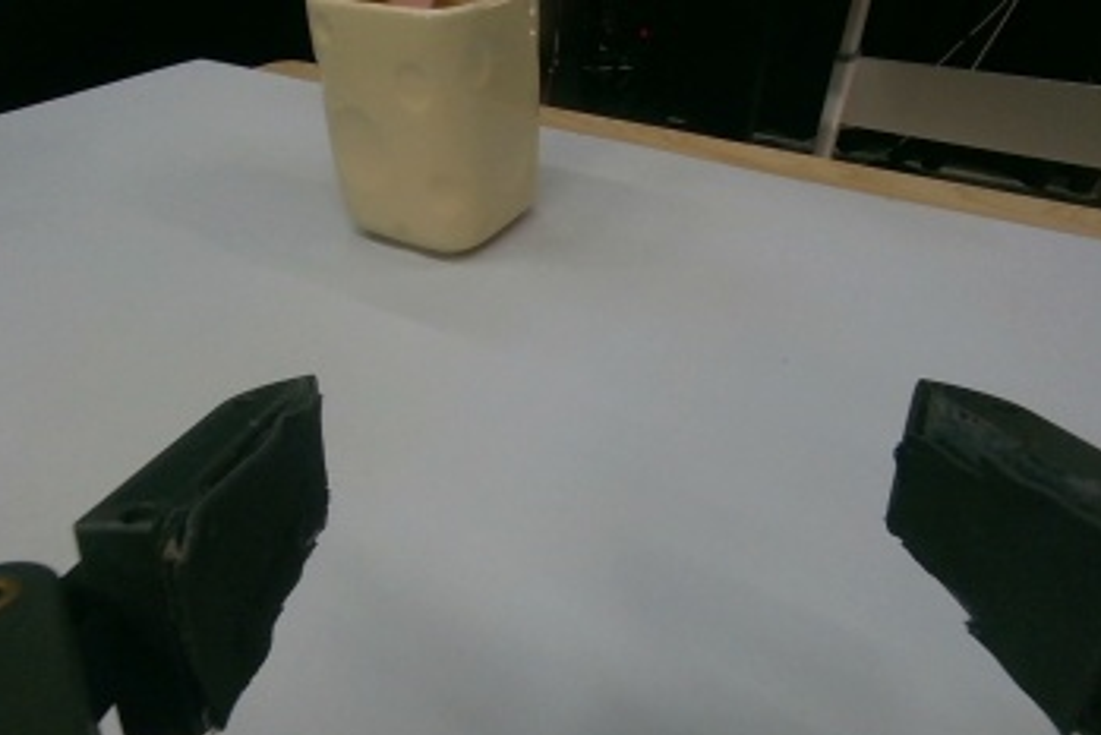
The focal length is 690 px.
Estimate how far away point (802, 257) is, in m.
0.334
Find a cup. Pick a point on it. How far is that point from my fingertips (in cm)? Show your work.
Where the fingertips would meet: at (592, 418), depth ≈ 11.2 cm
Cup: at (430, 70), depth ≈ 27.4 cm
Forward = object depth − fingertip depth = 27.4 − 11.2 = 16.2 cm
Right of the fingertips ≈ -5.2 cm
Down from the fingertips ≈ -13.0 cm
Total distance = √(forward² + right² + down²) = √(16.2² + (-5.2)² + (-13.0)²) = 21.4 cm
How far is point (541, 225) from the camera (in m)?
0.362
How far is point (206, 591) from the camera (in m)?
0.066
